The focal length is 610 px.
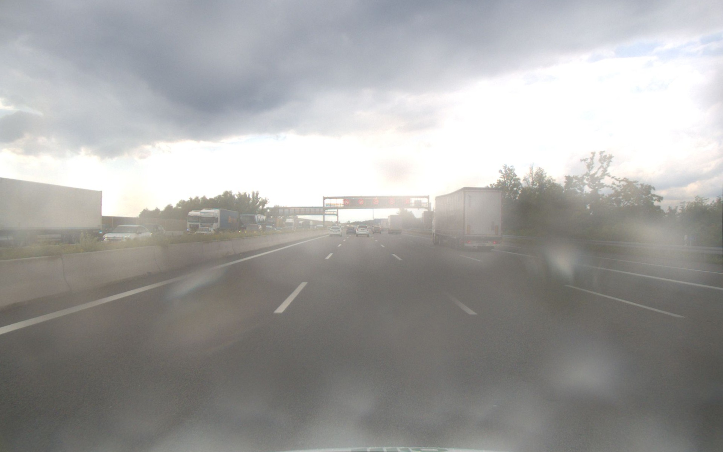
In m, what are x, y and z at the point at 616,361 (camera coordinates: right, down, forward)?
(2.96, 1.57, 7.21)

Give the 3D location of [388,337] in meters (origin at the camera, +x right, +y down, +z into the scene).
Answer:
(0.30, 1.53, 8.49)

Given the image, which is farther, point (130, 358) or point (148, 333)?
point (148, 333)

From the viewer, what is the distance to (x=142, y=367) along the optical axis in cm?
674

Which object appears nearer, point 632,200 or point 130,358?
point 130,358

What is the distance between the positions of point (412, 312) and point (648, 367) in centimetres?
489

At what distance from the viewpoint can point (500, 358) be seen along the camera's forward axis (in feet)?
23.7

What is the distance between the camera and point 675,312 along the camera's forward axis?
1149cm

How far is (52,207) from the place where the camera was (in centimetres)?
3975

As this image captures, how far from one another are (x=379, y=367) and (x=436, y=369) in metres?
0.62

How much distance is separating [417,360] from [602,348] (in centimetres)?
261

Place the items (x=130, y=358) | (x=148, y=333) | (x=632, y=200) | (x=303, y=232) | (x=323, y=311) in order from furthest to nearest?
(x=303, y=232), (x=632, y=200), (x=323, y=311), (x=148, y=333), (x=130, y=358)

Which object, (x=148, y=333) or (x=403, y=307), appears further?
(x=403, y=307)

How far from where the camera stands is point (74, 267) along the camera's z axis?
1363 cm

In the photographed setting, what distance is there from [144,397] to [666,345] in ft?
21.4

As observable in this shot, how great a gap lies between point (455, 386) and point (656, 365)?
2.70 metres

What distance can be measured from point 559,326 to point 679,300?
534 cm

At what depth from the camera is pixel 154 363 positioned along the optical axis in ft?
22.5

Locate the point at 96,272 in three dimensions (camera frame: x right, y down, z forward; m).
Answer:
(-6.54, 1.17, 14.68)

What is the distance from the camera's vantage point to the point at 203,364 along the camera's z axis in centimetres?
693

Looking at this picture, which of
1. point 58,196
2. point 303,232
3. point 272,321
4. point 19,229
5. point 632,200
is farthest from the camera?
point 303,232

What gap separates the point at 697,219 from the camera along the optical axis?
41706mm

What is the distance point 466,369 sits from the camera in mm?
6632
